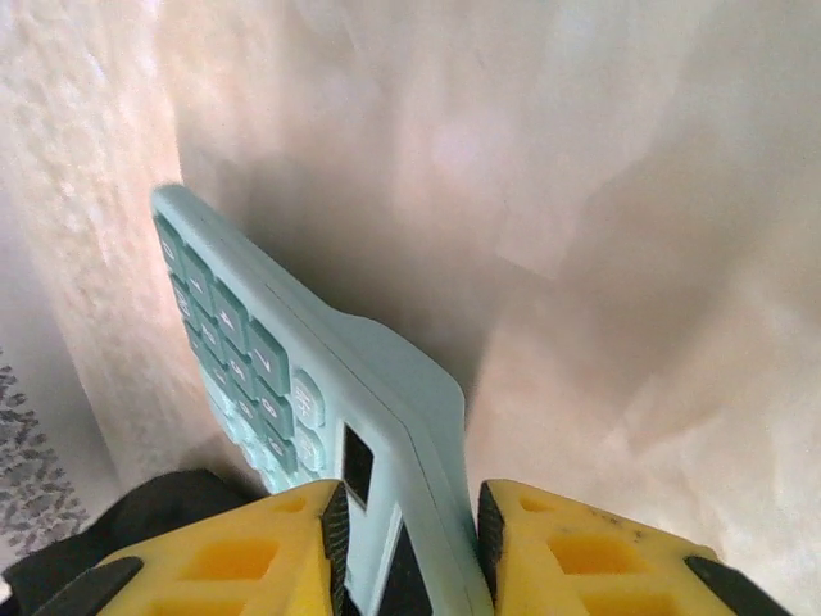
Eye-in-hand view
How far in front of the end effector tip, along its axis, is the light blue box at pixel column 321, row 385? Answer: 0.019 m.
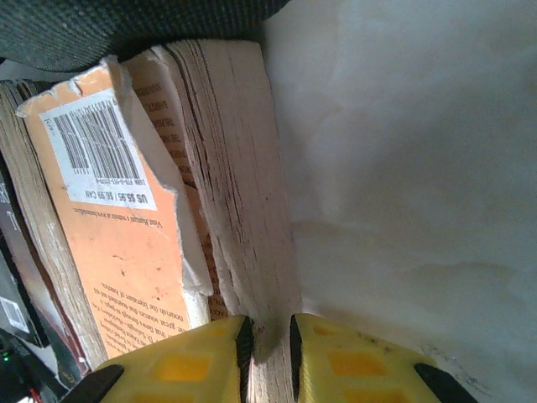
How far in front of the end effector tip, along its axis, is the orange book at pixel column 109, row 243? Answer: 0.024 m.
